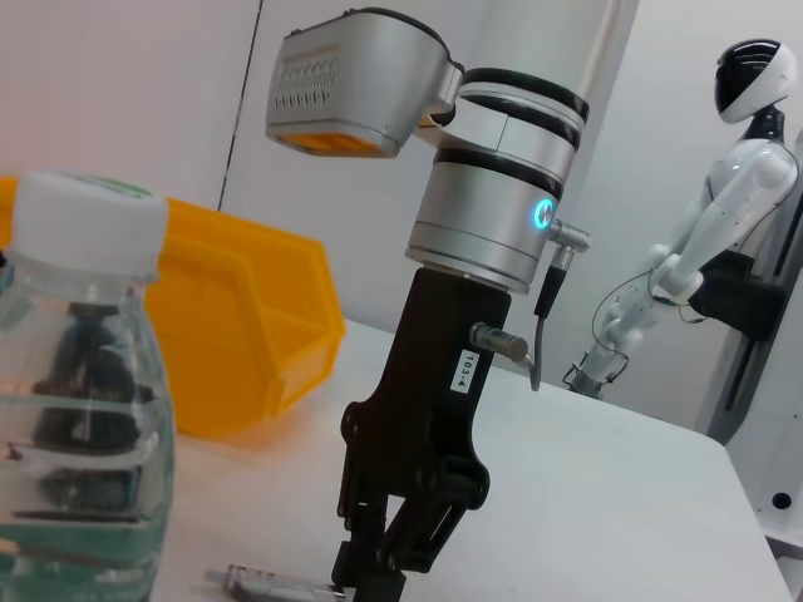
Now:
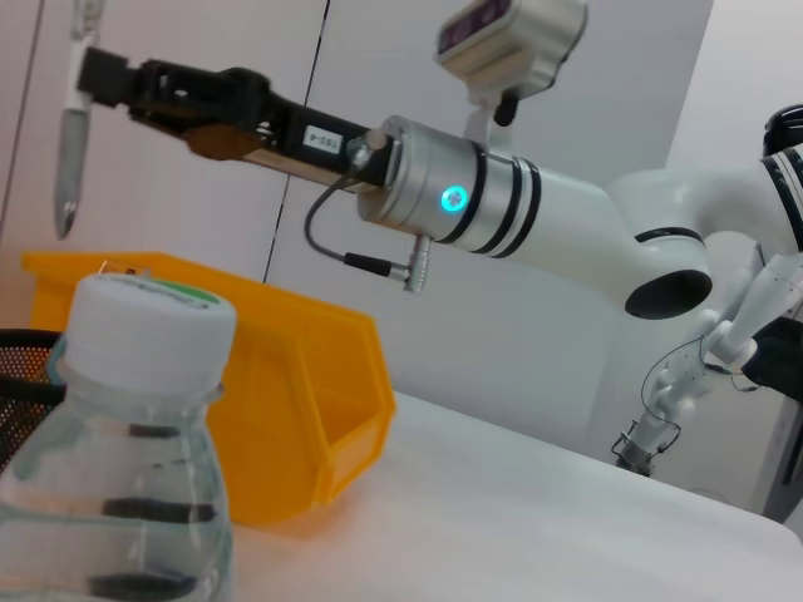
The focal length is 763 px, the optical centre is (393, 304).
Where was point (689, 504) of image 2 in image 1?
[624, 420]
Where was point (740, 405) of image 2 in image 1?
[687, 337]
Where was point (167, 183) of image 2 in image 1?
[114, 110]
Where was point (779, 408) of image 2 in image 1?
[724, 339]
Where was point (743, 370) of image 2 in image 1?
[689, 302]
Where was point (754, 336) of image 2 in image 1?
[700, 269]
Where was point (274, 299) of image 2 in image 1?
[224, 225]
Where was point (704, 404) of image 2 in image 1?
[652, 335]
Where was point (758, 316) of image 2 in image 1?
[705, 250]
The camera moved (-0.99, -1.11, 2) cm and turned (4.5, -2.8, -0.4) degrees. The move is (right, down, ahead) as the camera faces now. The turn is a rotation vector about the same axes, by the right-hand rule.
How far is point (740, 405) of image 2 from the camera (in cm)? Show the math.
In image 1: (687, 337)
Lens distortion: small
Without the rotation = (687, 337) rotated by (-4.5, 2.8, 0.4) degrees = (732, 401)
Shift in x = 732 - 740 = -8 px, too small to triangulate
Depth ~ 216.9 cm
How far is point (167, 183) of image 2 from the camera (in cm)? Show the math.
In image 1: (114, 110)
Lens distortion: small
Without the rotation = (114, 110) rotated by (-4.5, 2.8, 0.4) degrees = (161, 174)
Shift in y = 174 - 183 = -9 px, too small to triangulate
Depth ~ 68.0 cm
